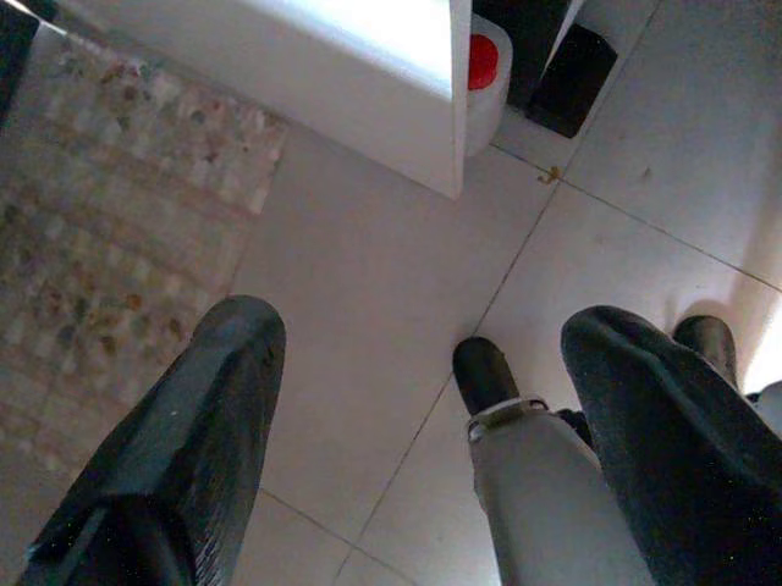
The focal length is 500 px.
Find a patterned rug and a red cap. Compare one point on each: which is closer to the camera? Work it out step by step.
Patterned rug: pixel (137, 176), depth ≈ 70.9 cm
Red cap: pixel (484, 55), depth ≈ 40.3 cm
Compare the depths: 40.3 < 70.9
Closer: red cap
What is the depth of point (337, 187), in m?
0.670
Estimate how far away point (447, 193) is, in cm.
61.5
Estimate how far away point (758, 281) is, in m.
0.600
